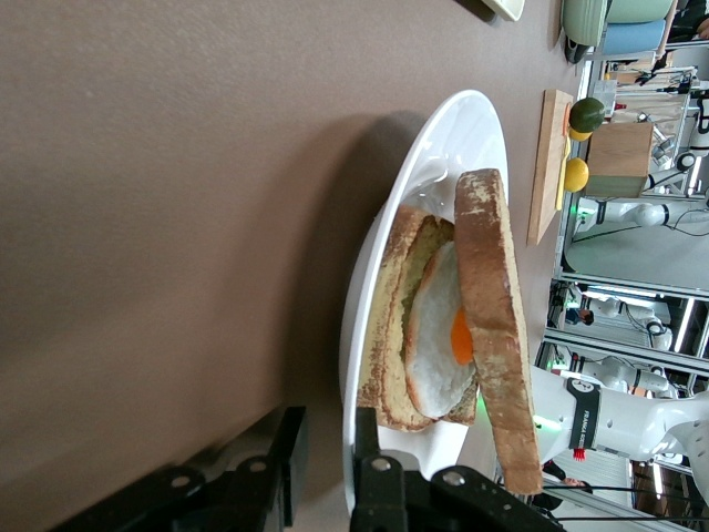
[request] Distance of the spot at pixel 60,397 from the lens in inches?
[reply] 3.3
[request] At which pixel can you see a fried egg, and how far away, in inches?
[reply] 434,333, 7.8in
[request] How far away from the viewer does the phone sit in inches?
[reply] not visible
